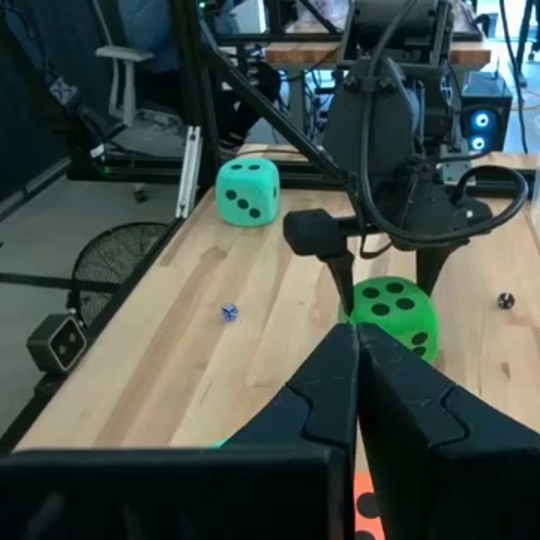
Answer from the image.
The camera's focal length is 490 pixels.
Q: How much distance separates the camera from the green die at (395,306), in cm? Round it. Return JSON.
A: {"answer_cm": 45}
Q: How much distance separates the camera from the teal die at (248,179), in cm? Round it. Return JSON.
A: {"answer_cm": 70}
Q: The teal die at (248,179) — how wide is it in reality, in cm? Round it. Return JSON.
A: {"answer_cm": 9}
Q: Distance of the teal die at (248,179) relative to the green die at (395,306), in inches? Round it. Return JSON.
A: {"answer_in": 13}
